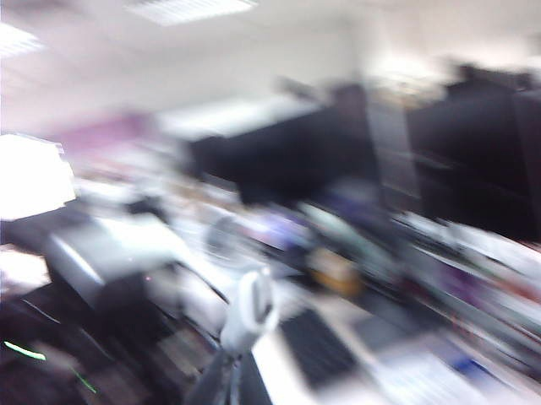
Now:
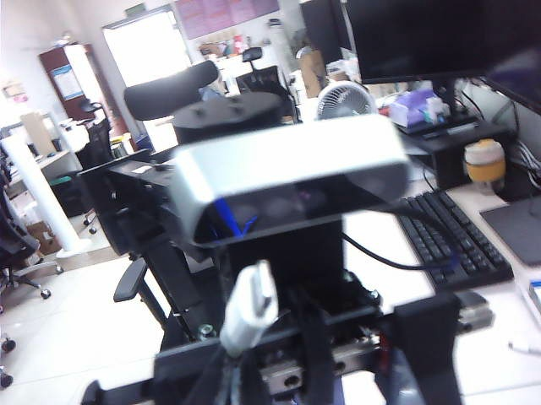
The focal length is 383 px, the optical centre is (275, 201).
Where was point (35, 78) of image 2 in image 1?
out of view
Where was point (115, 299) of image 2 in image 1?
out of view
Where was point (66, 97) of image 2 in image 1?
out of view
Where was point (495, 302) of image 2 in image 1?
[356, 399]
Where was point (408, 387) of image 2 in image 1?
out of view
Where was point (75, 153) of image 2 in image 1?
out of view
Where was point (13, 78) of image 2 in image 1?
out of view
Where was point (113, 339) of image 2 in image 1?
out of view
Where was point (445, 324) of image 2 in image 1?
moved
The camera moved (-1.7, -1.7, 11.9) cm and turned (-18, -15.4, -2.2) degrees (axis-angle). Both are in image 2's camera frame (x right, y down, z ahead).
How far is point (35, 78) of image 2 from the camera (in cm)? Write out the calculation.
Same point in image 1: out of view, so can't triangulate
Depth: about 479.1 cm
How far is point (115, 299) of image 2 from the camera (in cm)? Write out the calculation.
Same point in image 1: out of view, so can't triangulate
Depth: about 140.8 cm
